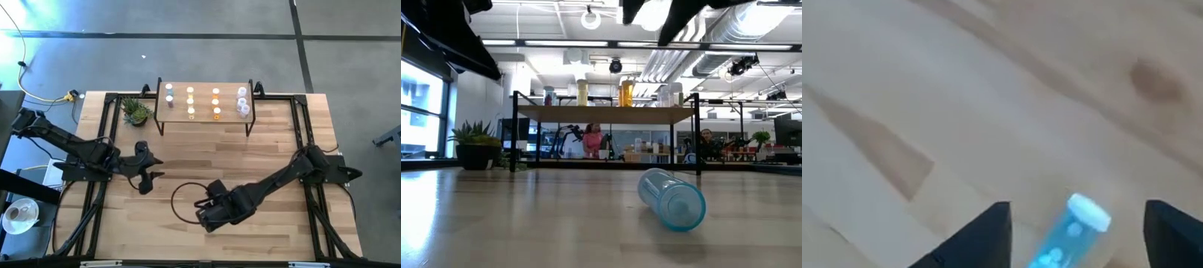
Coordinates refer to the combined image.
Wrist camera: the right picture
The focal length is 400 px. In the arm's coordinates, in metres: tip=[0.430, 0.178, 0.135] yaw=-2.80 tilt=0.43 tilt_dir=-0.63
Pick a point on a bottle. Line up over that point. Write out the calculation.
Bottle: at (1061, 250)
Where the gripper would land: (1121, 177)
Offset right in the image: about -0.036 m
Offset up in the image: about -0.045 m
Image right, in the arm's axes = (cos(yaw), sin(yaw)) = (cos(-2.80), sin(-2.80)) = (-0.942, -0.335)
Image up, in the arm's axes = (-sin(yaw), cos(yaw)) = (0.335, -0.942)
Move = offset right * image right + offset up * image up = -0.036 * (-0.942, -0.335) + (-0.045) * (0.335, -0.942) = (0.019, 0.054) m
New position = tip + move = (0.430, 0.178) + (0.019, 0.054) = (0.449, 0.232) m
Distance to move = sqrt(0.019^2 + 0.054^2) = 0.057 m
Lined up to begin with (within 0.02 m)? 0.057 >= 0.02, so no
